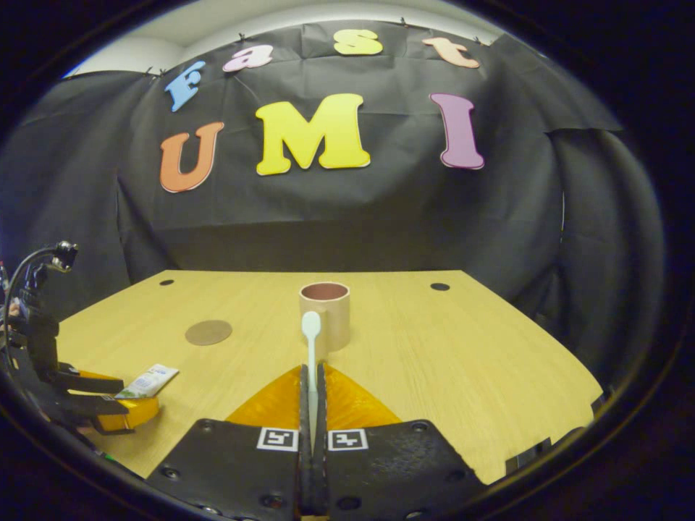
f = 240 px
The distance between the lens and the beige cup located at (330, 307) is 299 millimetres.
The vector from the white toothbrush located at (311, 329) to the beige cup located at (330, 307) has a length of 132 millimetres.
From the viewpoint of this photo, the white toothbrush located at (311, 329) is 168 millimetres away.
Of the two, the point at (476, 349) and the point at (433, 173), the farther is the point at (433, 173).
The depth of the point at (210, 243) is 661 millimetres.
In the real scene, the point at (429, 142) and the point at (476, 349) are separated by 599 millimetres, point to point.
